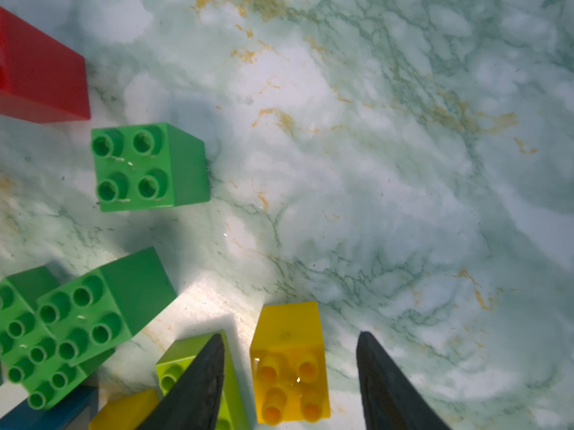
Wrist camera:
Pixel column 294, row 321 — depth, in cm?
11.9
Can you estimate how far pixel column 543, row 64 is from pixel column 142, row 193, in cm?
20.2
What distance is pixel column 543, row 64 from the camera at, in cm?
12.4
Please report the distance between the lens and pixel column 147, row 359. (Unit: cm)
14.3
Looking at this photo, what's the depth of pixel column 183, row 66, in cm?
12.7
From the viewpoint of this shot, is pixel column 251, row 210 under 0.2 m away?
Yes
